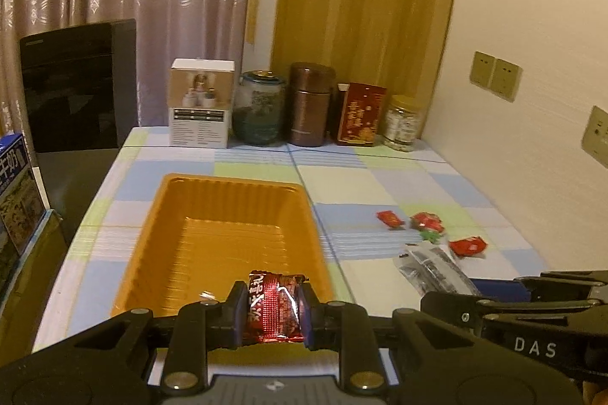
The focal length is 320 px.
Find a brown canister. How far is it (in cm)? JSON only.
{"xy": [312, 82], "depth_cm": 68.8}
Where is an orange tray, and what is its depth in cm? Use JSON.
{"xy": [208, 232], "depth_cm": 46.9}
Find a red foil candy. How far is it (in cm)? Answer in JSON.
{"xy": [274, 303], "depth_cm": 14.6}
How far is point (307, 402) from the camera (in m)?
0.054
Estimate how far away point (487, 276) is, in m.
0.441
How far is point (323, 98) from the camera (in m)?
0.716
